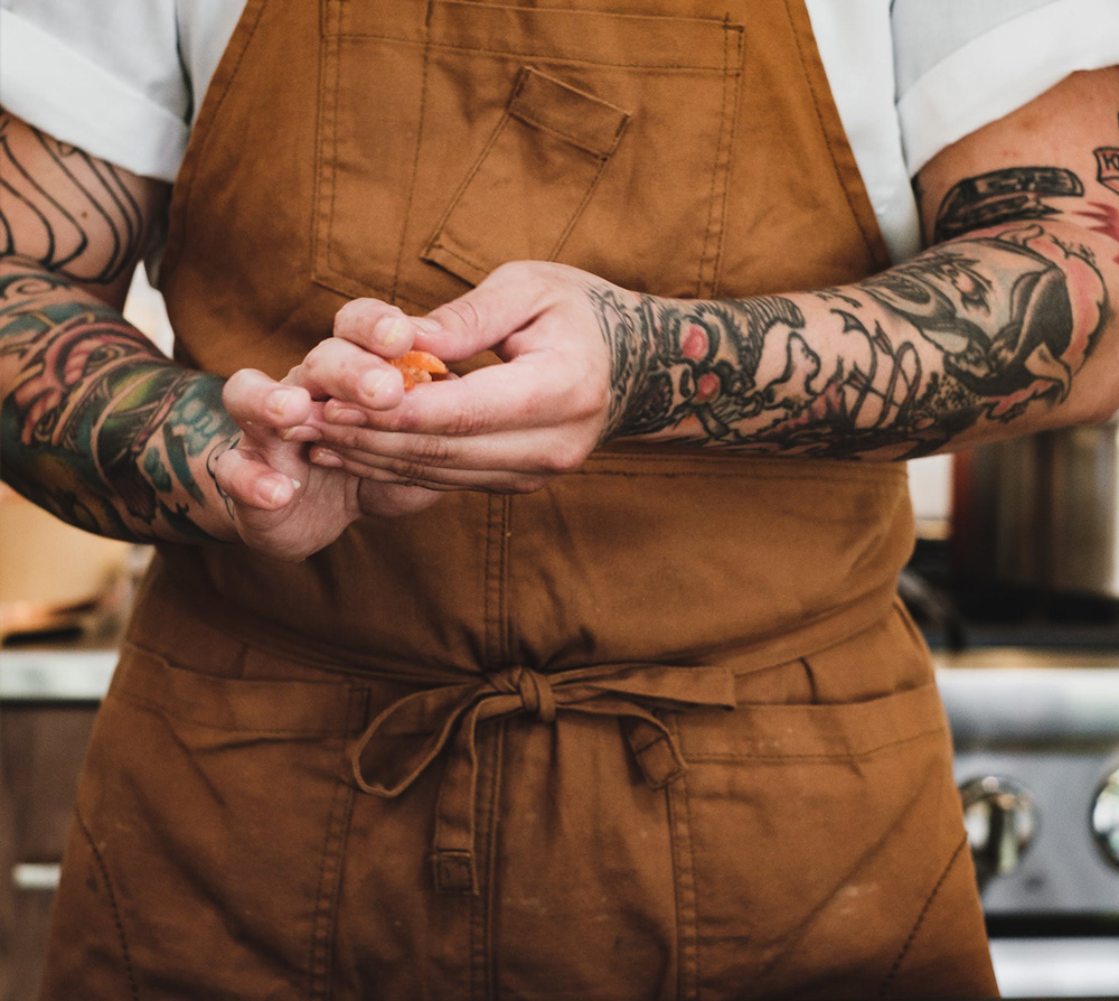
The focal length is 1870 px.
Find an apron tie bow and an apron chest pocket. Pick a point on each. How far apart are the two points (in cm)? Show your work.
Apron tie bow: at (514, 695), depth ≈ 97.0 cm
Apron chest pocket: at (549, 186), depth ≈ 97.4 cm
Gap across the image ≈ 26.5 cm
Depth gap = 97.4 - 97.0 = 0.4 cm
Straight-line distance = √(gap across the image² + depth gap²) = √(26.5² + 0.4²) = 26.5 cm
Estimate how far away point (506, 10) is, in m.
0.963
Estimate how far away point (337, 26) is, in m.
0.976
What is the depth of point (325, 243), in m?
0.978
